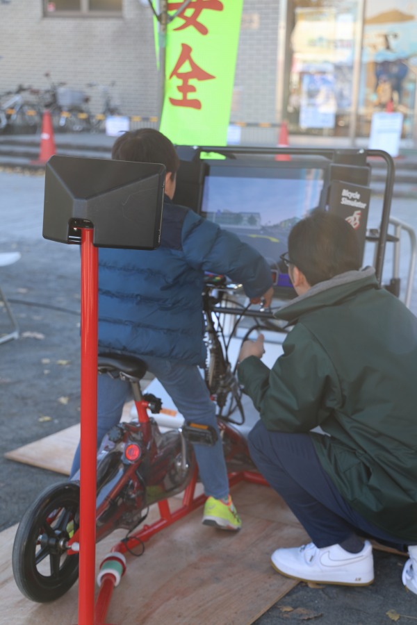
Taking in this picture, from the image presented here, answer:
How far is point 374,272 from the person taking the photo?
2.62 meters

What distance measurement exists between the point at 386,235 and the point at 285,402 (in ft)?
3.72

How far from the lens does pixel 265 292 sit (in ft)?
9.37

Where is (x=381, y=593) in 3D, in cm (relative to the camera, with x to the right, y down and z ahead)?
(62, 101, 273)

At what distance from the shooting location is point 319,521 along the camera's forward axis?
2.72 meters

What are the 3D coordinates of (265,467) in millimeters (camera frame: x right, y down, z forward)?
(208, 562, 2768)

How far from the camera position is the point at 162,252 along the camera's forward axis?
268 centimetres

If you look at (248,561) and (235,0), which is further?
(235,0)

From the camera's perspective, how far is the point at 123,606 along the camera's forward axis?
2605 millimetres

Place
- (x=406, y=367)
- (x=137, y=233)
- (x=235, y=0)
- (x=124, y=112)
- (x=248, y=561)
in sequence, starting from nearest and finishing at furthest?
1. (x=137, y=233)
2. (x=406, y=367)
3. (x=248, y=561)
4. (x=235, y=0)
5. (x=124, y=112)

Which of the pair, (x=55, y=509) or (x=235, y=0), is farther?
(x=235, y=0)

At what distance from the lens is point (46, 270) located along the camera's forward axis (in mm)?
7602

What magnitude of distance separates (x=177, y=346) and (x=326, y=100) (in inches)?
512

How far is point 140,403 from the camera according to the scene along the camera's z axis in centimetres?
280

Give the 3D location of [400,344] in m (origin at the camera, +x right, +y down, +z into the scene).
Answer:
(0.63, 0.10, 2.48)

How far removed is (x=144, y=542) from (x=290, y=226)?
1.51 metres

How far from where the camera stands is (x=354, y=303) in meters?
2.54

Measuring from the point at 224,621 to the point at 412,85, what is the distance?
1315cm

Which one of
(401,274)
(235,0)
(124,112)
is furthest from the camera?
(124,112)

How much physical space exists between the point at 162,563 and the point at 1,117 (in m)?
16.7

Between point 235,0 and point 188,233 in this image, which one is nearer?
point 188,233

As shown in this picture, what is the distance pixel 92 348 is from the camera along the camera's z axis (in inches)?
79.0

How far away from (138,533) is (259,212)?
1.51 m
